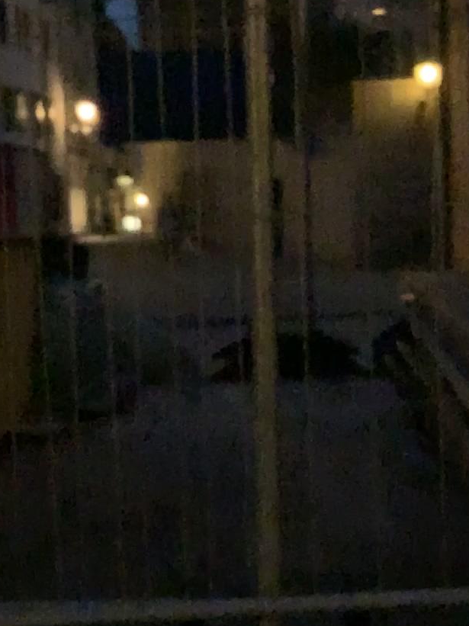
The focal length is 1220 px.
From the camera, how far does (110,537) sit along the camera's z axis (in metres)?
3.36

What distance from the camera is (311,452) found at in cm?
415

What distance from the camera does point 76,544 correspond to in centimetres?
335

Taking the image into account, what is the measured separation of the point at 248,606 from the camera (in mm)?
1901
